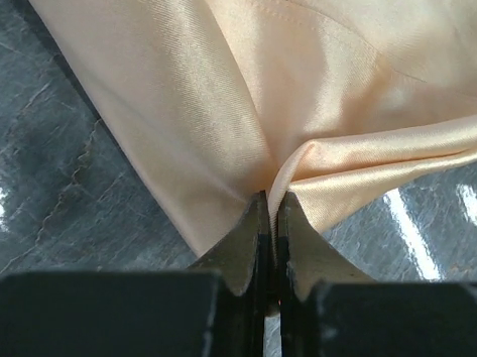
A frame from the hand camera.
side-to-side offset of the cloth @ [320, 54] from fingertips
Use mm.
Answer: 19 right
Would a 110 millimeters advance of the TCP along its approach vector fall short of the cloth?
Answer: no
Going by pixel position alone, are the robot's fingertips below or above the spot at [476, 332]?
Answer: above
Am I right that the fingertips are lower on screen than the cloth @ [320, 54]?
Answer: yes
